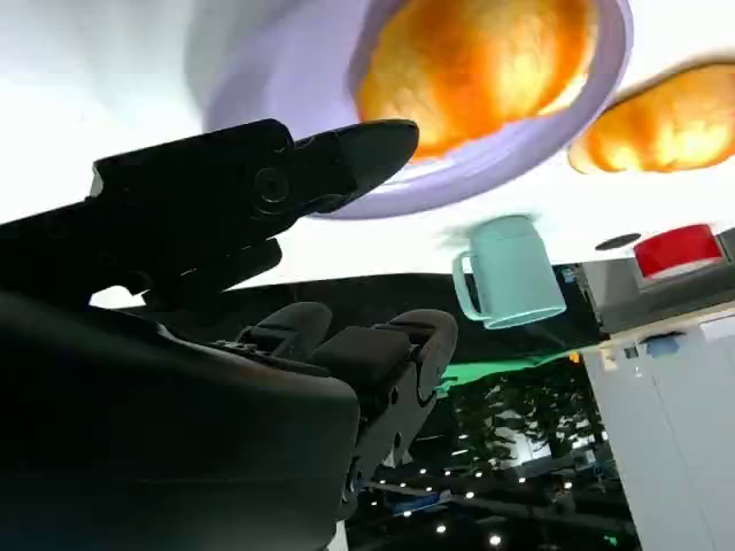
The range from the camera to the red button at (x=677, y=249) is 22.9 inches.
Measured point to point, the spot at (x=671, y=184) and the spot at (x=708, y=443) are 86.5 inches apart.
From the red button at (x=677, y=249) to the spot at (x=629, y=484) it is 93.9 inches.
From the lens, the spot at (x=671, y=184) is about 16.3 inches away.
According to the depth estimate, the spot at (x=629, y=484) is 94.8 inches from the camera.
